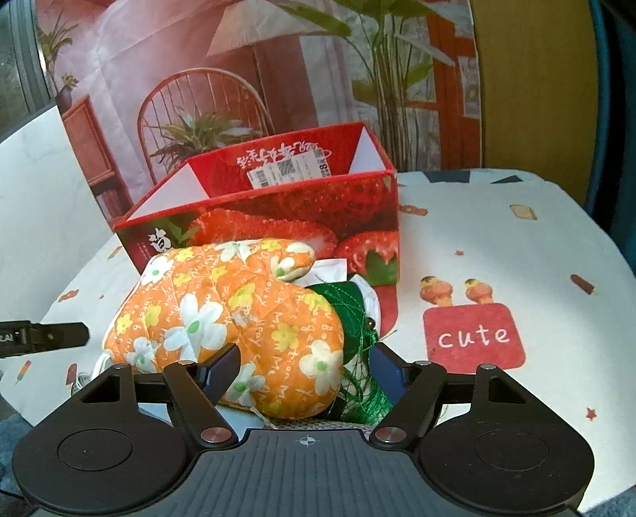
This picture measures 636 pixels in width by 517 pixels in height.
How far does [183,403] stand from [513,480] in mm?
78

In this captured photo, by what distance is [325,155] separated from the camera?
443 mm

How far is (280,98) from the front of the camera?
611 millimetres

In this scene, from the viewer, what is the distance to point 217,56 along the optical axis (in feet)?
1.795

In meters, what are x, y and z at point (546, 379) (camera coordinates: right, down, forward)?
(0.208, 0.087, 0.179)

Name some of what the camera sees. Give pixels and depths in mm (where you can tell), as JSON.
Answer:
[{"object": "mitt", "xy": [239, 318]}, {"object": "box", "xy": [278, 215], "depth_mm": 267}]

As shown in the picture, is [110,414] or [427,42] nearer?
[110,414]

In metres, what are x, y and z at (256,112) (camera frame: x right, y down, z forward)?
(-0.112, -0.402, 0.640)

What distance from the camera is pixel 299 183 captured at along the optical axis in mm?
245

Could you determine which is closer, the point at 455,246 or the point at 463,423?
the point at 463,423

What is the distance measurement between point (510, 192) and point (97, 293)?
2.488 feet

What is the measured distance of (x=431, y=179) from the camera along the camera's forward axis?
0.504 m

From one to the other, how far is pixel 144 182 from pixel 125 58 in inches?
16.27

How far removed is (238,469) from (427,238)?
0.371 meters

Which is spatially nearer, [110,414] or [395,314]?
[110,414]

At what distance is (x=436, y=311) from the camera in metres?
0.271

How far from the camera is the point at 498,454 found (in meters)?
0.042

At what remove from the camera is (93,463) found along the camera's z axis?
0.038 metres
